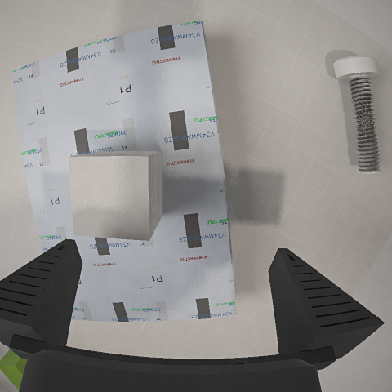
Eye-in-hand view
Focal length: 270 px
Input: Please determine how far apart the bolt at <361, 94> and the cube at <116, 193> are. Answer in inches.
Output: 6.0
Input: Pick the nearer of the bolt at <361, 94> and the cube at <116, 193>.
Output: cube
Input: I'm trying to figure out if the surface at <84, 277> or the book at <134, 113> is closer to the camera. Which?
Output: book at <134, 113>
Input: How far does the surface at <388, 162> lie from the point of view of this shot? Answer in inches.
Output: 6.4
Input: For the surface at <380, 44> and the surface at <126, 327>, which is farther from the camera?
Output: surface at <126, 327>
